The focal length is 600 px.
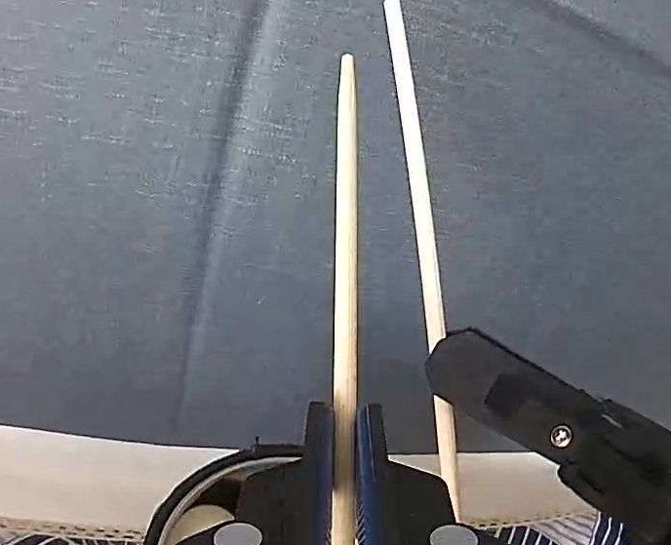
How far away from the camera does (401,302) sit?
30.1cm

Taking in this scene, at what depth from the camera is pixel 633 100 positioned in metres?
0.242

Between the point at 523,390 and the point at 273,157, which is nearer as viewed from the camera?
the point at 523,390

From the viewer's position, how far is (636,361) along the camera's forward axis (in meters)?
0.388

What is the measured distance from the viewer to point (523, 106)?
236mm

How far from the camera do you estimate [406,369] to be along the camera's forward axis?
1.114 feet

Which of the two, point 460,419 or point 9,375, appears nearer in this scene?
point 9,375

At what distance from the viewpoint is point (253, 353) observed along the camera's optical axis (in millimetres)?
310

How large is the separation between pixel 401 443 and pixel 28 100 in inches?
12.39

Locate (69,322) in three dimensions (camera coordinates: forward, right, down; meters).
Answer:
(0.273, -0.130, 0.024)

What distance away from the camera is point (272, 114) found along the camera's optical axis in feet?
0.721

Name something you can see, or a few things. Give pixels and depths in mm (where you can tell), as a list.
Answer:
- grey-blue cloth backdrop [146,29]: 188 mm
- pale wooden chopstick [346,273]

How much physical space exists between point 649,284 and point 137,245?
0.945 feet

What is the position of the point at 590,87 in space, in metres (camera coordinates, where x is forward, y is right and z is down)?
(0.234, 0.110, -0.080)

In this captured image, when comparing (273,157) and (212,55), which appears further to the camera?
(273,157)

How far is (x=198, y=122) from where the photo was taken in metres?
0.216

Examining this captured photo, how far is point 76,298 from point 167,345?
5.5cm

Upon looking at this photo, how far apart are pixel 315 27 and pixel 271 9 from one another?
17 mm
